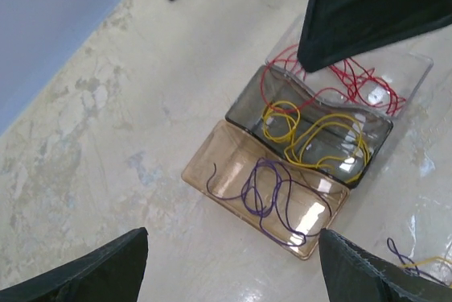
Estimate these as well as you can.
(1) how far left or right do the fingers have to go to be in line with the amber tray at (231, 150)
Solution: 1.4 cm left.
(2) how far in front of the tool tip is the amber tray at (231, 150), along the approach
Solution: 22.2 cm.
